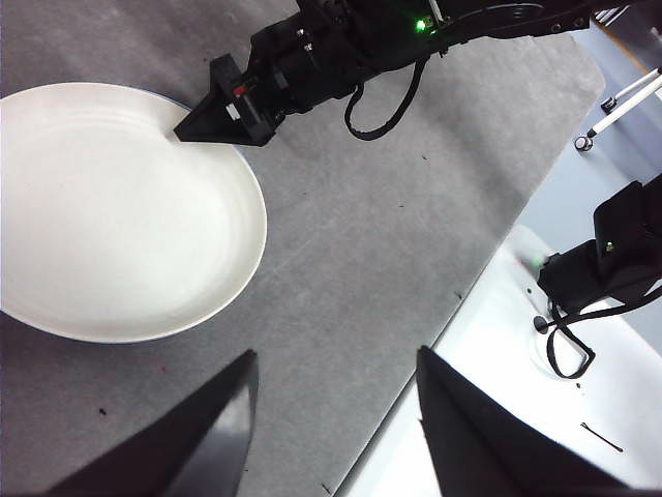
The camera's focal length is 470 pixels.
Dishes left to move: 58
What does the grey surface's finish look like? It looks mottled, with uneven grey tones and a few small dark specks.
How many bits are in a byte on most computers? Eight bits
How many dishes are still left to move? There are 58 dishes left to move.
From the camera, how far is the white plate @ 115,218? The camera is 0.326 m from the white plate @ 115,218.
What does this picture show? A black robot arm's gripper reaches the edge of a white oval dish on a grey surface, with another black arm at the right and dark blurry gripper fingers at the bottom.
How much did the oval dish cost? The photo can't show what the dish cost.
